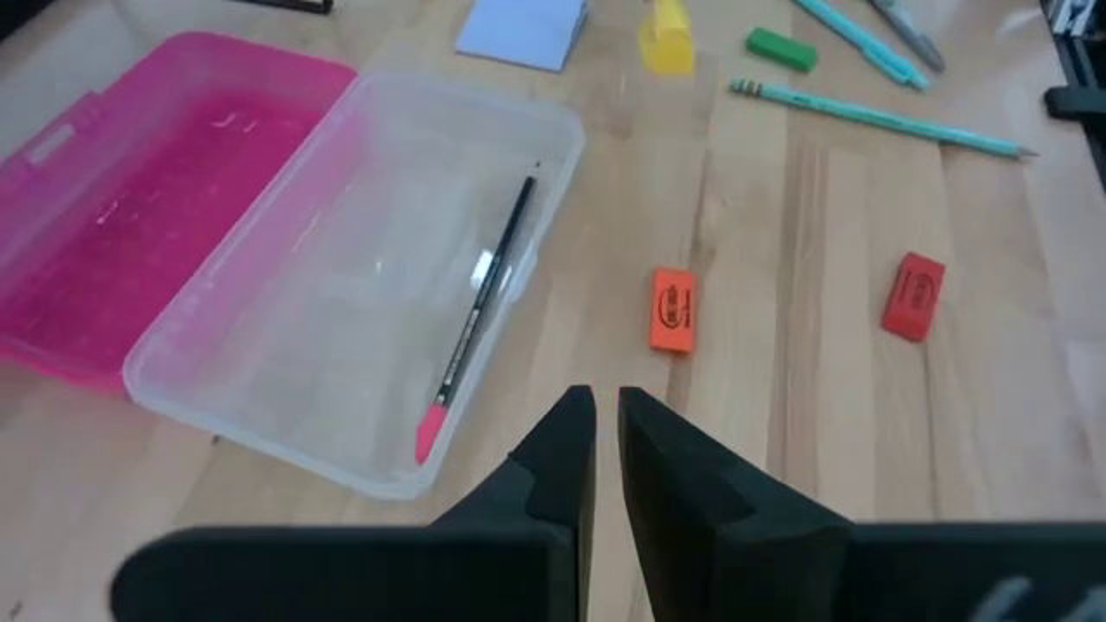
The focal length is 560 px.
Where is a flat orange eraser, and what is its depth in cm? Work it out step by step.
Location: (673, 308)
Edge pixels: (651, 310), (696, 311)
Size in pixels = sqrt((696 - 651)^2 + (311 - 310)^2) = 45 px
Actual size ≈ 2.2 cm
Distance from the camera = focal length * actual size / size in pixels = 560 * 2.2 / 45 = 27.4 cm
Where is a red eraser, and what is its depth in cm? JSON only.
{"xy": [915, 294], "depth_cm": 27.6}
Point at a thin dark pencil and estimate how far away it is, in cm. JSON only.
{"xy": [479, 315], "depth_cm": 26.5}
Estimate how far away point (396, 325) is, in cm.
26.7
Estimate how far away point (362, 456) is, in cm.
23.2
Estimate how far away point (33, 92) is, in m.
0.350
